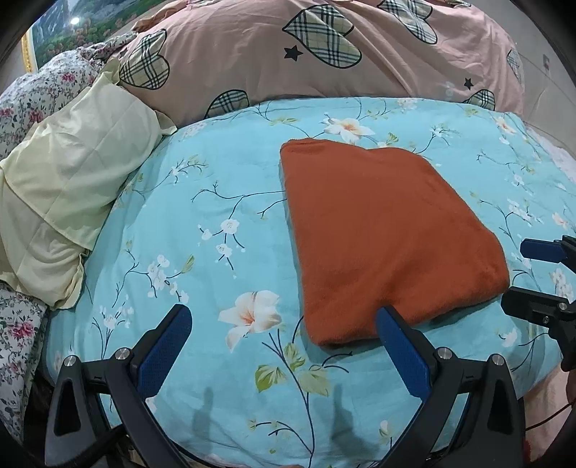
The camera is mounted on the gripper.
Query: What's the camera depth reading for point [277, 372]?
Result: 17.2 centimetres
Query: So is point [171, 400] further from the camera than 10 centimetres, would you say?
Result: yes
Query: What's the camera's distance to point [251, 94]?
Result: 49.0 centimetres
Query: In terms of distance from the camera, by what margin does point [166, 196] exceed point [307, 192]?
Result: 10.9 centimetres
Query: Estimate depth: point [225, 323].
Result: 21.0 centimetres
